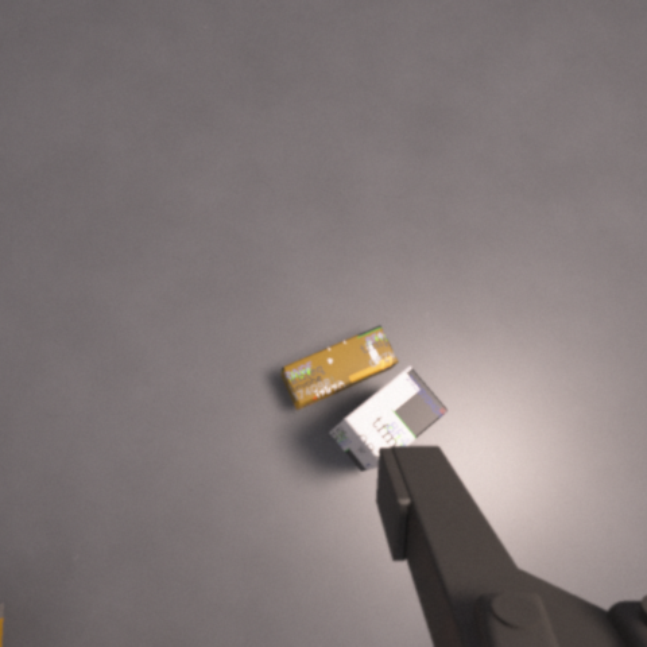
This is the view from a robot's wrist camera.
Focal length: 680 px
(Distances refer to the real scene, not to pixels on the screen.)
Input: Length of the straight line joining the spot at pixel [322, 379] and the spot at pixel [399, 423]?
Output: roughly 2.3 inches
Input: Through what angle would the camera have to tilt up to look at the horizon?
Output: roughly 74°
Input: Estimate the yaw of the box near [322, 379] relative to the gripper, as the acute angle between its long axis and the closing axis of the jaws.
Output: roughly 24°
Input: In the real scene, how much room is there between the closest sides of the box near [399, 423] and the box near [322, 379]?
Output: roughly 0.3 inches
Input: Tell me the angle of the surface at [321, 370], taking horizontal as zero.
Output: roughly 0°
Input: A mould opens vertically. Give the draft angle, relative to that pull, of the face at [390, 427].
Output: roughly 90°
